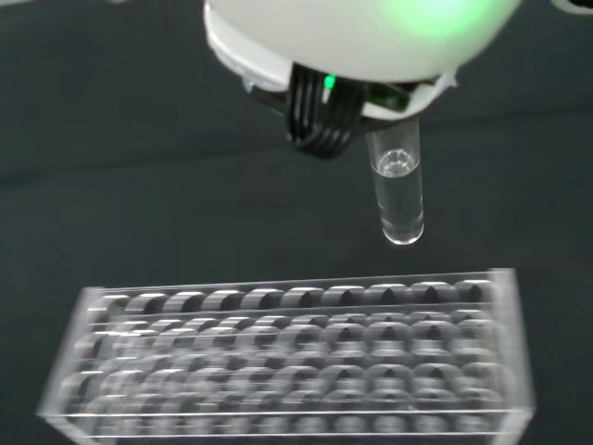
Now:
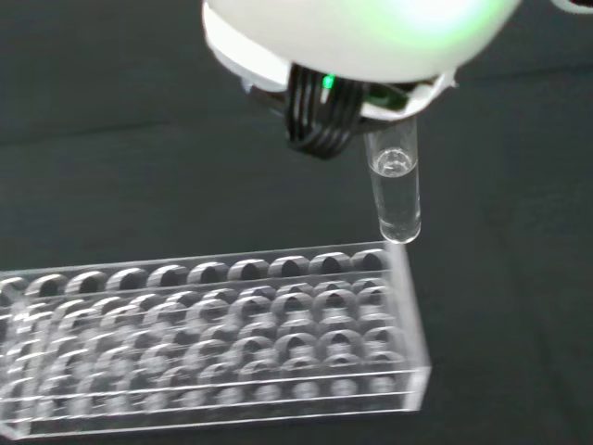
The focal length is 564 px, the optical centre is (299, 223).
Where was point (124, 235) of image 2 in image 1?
[221, 256]
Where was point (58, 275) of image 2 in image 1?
[160, 294]
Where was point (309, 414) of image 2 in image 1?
out of view
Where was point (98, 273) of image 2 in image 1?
[197, 293]
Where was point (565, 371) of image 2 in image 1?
out of view
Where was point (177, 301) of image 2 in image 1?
[272, 324]
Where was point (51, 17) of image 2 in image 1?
[155, 49]
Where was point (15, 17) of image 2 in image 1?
[122, 49]
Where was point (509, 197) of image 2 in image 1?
out of view
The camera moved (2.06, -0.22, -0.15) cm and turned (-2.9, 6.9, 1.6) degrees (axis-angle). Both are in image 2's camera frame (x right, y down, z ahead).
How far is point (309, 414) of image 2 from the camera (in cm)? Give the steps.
In image 1: out of view, so can't triangulate
Estimated depth ≈ 35.2 cm
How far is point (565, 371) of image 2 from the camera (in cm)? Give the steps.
In image 1: out of view, so can't triangulate
Estimated depth ≈ 36.0 cm
